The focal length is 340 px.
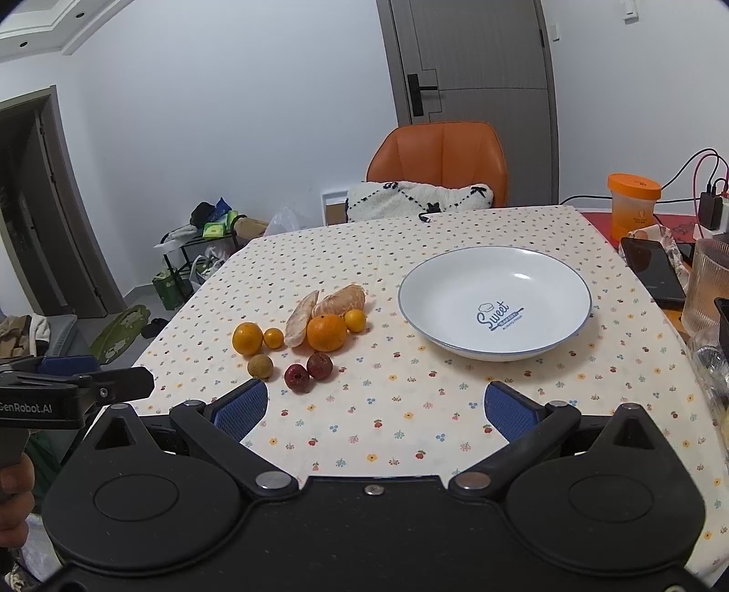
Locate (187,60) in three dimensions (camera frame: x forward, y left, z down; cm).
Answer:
(143.3, 113.4, -145.0)

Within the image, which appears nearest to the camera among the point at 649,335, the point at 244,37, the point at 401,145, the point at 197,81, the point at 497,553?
the point at 497,553

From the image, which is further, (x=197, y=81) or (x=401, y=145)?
(x=197, y=81)

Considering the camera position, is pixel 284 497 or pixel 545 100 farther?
pixel 545 100

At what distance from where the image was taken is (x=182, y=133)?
169.4 centimetres

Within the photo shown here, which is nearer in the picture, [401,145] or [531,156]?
[401,145]

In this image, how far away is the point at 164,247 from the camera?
1.852 metres

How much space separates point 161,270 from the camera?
2257 millimetres

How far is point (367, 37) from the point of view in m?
1.364

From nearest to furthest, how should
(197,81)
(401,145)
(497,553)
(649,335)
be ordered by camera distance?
(497,553) → (649,335) → (401,145) → (197,81)

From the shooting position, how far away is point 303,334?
0.343 m

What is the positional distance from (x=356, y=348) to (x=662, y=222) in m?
0.669

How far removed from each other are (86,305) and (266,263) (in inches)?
113.53

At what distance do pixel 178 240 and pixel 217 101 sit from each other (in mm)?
890

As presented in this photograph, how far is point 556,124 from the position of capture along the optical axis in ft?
4.806

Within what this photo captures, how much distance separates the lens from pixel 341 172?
1.790 metres

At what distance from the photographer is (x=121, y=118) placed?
1617 mm

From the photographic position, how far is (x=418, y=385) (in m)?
0.293

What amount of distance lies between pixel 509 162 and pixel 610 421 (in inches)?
73.86

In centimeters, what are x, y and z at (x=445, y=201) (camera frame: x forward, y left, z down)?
(95.6, -20.6, -29.1)

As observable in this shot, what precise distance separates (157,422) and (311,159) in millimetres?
1896

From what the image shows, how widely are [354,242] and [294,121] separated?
1429 mm

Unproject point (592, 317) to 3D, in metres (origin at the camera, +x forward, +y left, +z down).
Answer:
(0.321, -0.239, 0.018)
